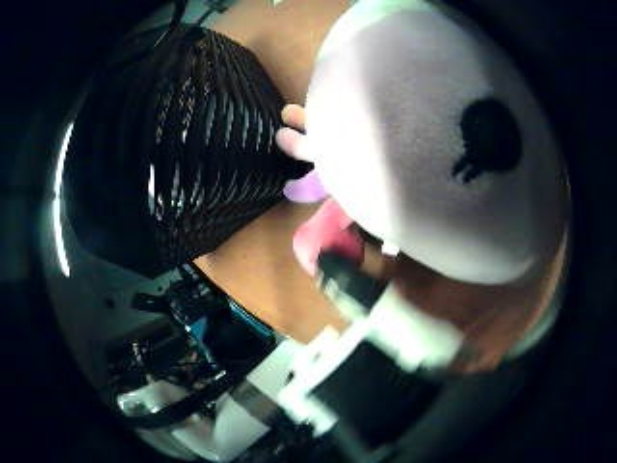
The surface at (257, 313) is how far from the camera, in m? 0.232 meters
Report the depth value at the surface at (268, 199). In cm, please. 11.3 centimeters
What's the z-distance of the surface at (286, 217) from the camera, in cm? 13.9 centimeters
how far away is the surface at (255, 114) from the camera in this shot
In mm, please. 59 millimeters
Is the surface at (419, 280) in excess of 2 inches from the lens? yep
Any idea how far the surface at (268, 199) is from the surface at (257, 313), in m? 0.222 meters
